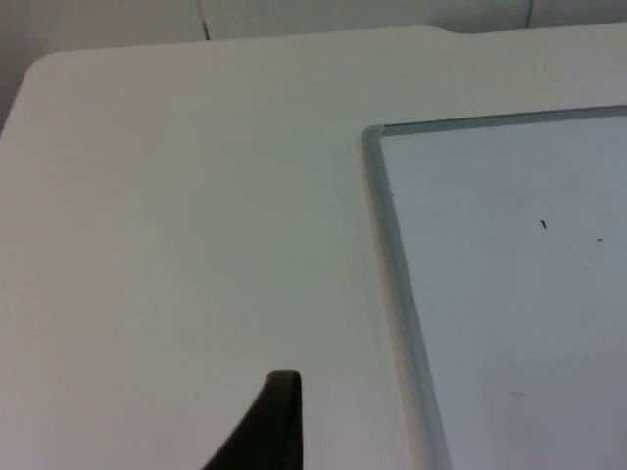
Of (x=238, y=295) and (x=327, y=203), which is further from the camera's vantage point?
(x=327, y=203)

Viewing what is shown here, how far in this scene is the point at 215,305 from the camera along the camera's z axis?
0.47 metres

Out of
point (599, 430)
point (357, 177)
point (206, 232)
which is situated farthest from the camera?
point (357, 177)

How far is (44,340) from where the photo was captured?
0.46 meters

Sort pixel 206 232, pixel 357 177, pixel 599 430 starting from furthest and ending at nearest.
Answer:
pixel 357 177, pixel 206 232, pixel 599 430

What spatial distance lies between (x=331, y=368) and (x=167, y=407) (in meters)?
0.12

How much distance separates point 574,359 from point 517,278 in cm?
7.7

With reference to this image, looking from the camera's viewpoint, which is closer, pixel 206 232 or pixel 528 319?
pixel 528 319

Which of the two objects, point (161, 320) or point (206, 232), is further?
point (206, 232)

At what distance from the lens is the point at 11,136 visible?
626 mm

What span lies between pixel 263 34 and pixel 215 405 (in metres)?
0.51

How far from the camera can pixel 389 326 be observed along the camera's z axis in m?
0.45

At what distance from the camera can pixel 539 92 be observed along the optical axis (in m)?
0.63

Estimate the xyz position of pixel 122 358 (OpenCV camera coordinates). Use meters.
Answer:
(-0.144, 0.084, 0.446)

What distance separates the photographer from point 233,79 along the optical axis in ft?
2.22

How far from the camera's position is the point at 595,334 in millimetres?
440

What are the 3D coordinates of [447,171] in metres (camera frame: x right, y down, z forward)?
(0.121, -0.069, 0.560)

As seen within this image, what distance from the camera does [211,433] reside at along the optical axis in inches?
15.95

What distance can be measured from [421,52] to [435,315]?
1.200 feet

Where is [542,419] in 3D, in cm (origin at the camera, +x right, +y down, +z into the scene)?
(14.8, 11.5, 40.0)

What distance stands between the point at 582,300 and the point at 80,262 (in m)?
0.40

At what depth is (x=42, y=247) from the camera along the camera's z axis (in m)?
0.52

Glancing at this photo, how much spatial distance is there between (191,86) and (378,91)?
8.18 inches
